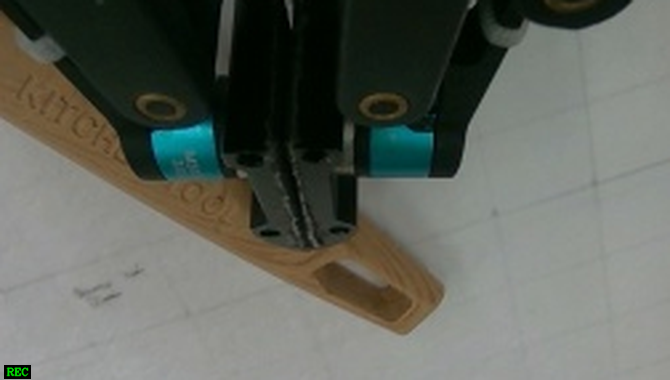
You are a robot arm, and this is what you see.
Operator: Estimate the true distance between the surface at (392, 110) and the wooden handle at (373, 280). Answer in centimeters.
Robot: About 6.9 cm, straight-line.
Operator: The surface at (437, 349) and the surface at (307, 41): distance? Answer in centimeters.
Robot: Estimated: 9.1 cm.
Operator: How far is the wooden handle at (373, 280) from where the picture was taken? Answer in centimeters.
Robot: Around 13.0 cm.
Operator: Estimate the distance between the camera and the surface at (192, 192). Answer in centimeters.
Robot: It's 9.6 cm away.
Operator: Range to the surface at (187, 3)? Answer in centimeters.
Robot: Around 6.5 cm.
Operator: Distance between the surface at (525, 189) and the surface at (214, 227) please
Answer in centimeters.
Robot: Around 6.8 cm.
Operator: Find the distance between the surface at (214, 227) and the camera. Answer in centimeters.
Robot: The surface at (214, 227) sits about 10.0 cm away.
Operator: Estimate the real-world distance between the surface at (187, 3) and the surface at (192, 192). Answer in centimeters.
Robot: Approximately 3.8 cm.
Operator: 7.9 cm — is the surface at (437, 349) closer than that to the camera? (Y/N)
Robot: N
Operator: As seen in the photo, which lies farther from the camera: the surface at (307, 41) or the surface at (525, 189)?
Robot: The surface at (525, 189).
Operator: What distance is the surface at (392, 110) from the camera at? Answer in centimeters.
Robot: Approximately 6.9 cm.
